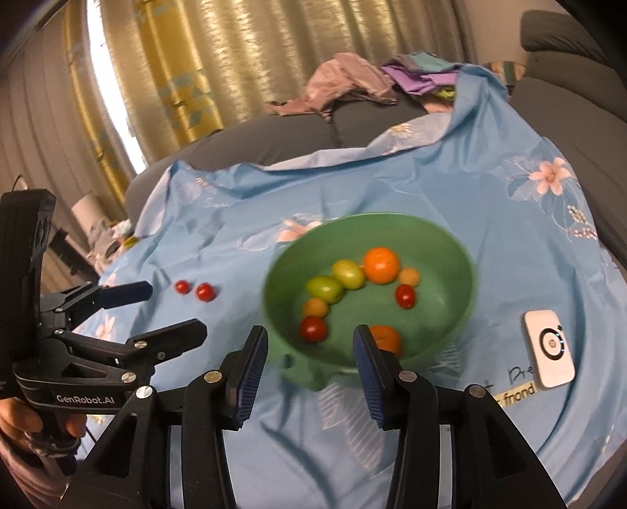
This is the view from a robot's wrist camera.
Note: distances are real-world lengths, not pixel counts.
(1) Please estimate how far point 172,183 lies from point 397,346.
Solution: 0.72 m
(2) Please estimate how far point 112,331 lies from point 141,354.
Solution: 0.43 m
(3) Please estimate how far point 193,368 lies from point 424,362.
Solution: 0.27 m
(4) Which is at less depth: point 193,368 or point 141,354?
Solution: point 141,354
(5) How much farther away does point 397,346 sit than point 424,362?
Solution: 0.06 m
